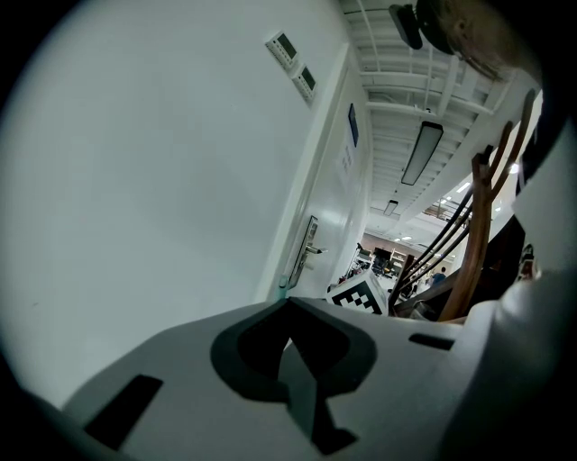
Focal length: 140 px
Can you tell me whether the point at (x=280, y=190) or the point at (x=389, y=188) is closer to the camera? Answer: the point at (x=280, y=190)
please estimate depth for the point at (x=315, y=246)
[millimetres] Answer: 667 millimeters
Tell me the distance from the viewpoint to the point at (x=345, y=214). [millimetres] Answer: 1032 millimeters
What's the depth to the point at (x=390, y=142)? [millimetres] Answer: 1215 millimeters
